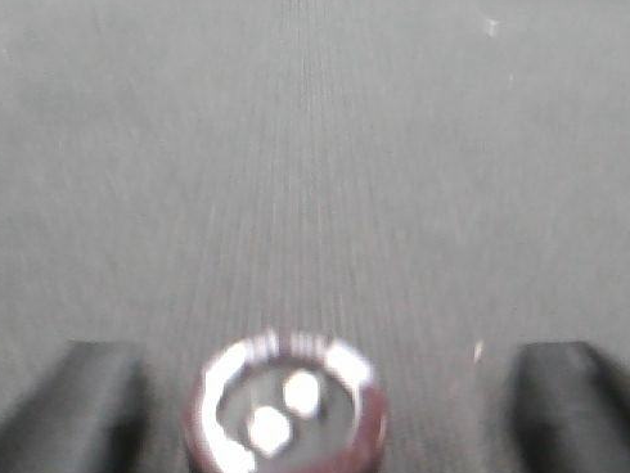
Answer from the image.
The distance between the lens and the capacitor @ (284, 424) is 0.087 meters.
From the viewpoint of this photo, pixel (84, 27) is 0.305 meters away.
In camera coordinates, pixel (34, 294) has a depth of 0.169 meters.
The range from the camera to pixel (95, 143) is 0.227 meters.
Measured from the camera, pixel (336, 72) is 0.292 meters away.
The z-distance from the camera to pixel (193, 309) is 0.170 meters.
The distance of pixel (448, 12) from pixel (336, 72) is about 0.119 meters.
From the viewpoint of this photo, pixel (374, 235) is 0.200 meters away.
